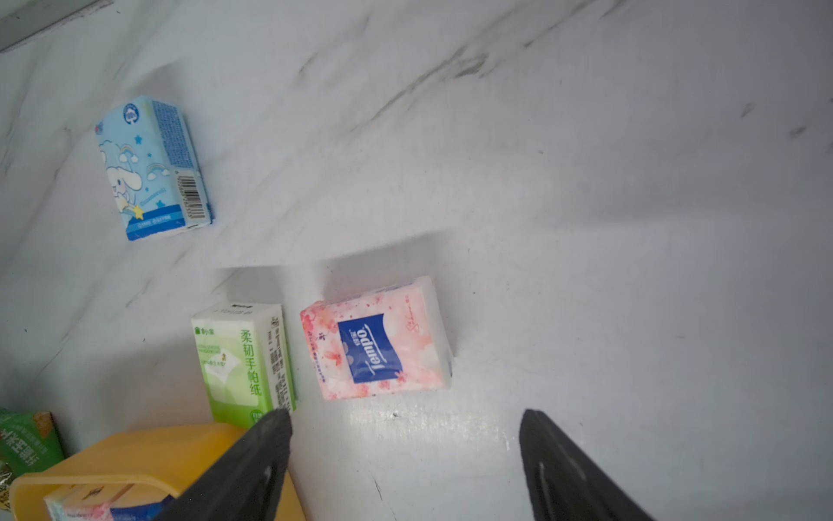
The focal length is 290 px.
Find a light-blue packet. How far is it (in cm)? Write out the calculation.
Pixel: (150, 169)
Edges: (108, 180), (194, 154)
Apparent size = sqrt((194 - 108)^2 + (180 - 154)^2) = 90 px
Real size ≈ 5.6 cm
Distance from the camera = focal length * real size / apparent size = 290 * 5.6 / 90 = 18.0 cm
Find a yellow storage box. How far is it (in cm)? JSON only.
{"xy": [136, 455], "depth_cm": 20.1}
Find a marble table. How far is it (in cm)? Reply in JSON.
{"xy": [585, 225], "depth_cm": 13.8}
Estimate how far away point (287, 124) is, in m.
0.174
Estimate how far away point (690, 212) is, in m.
0.126
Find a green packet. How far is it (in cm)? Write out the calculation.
Pixel: (245, 360)
Edges: (202, 371), (287, 356)
Apparent size = sqrt((287 - 202)^2 + (371 - 356)^2) = 86 px
Real size ≈ 5.5 cm
Distance from the camera = focal length * real size / apparent size = 290 * 5.5 / 86 = 18.5 cm
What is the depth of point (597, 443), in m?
0.154
